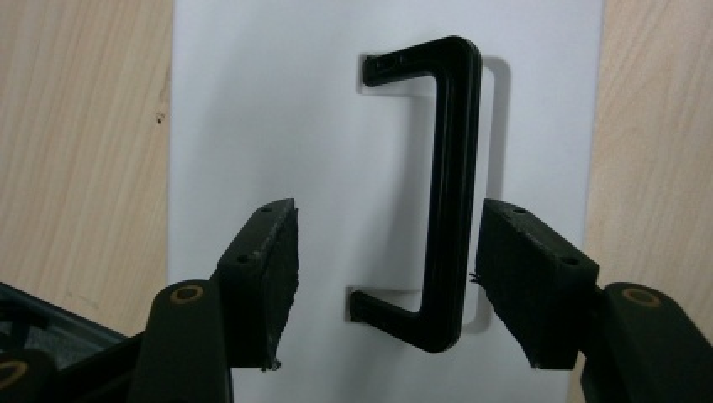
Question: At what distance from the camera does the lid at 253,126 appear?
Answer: 15.3 centimeters

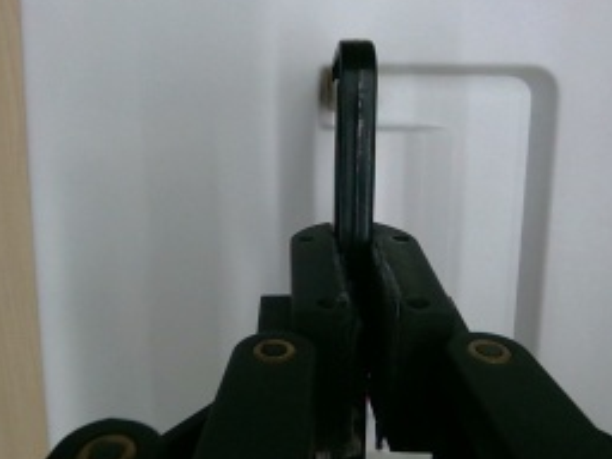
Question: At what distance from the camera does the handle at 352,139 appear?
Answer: 9.4 centimeters

